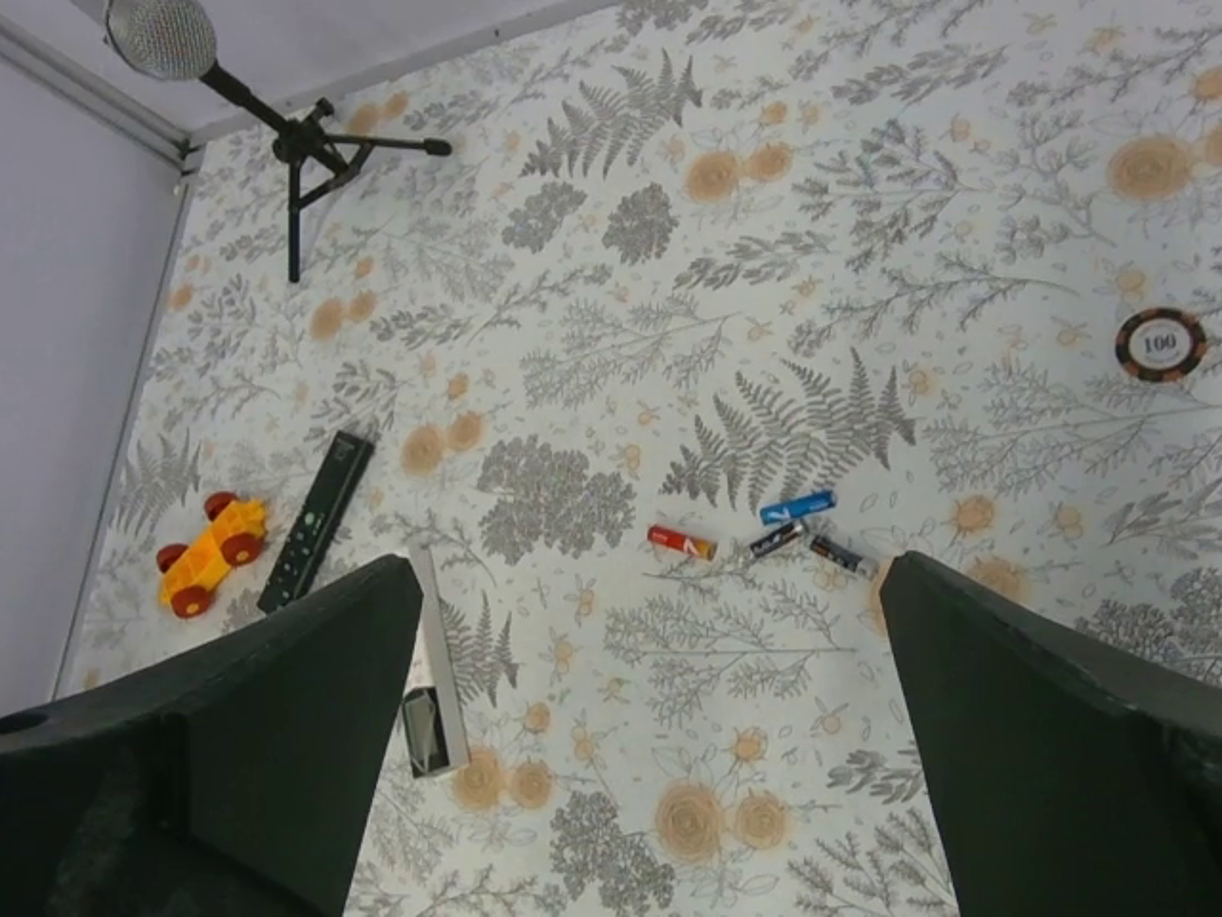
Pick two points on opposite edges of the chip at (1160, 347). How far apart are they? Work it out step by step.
Real span ~ 3.8 cm
Edges: (1160, 308), (1160, 381)
Span in pixels = 381 - 308 = 73 px
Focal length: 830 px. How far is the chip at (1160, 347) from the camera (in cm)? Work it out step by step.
Distance = focal length * real span / span in pixels = 830 * 3.8 / 73 = 43.2 cm
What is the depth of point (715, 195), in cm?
56.2
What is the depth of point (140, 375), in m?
0.82
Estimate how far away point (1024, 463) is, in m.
0.43
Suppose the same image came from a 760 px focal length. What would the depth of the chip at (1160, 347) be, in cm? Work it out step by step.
Distance = focal length * real span / span in pixels = 760 * 3.8 / 73 = 39.6 cm
